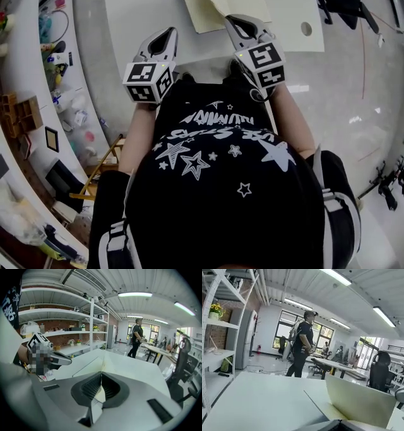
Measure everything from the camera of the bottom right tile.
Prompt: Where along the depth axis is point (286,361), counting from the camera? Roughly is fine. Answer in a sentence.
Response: I'd estimate 4.7 meters.

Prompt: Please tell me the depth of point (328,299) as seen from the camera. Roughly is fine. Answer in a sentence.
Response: I'd say 3.5 meters.

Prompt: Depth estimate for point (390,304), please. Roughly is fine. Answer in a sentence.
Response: Point (390,304) sits about 2.0 meters away.

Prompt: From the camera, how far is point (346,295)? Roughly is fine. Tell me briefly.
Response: About 2.8 meters from the camera.

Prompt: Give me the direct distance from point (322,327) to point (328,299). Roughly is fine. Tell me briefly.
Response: Close to 2.1 meters.

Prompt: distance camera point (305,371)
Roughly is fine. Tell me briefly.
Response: Estimated at 3.8 meters.

